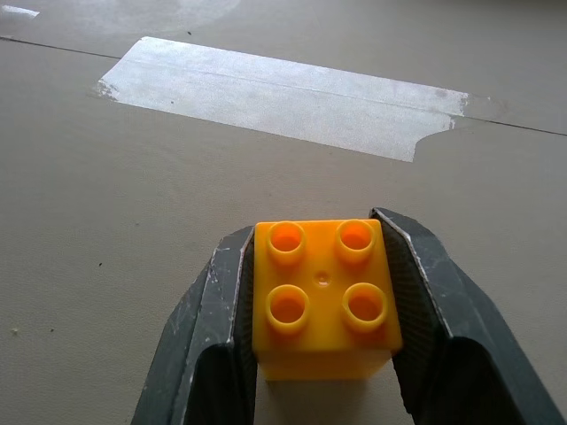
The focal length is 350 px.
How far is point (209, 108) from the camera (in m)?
0.18
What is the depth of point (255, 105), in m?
0.18
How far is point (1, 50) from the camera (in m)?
0.20
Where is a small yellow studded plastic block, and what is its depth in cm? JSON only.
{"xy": [322, 297], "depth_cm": 8.0}
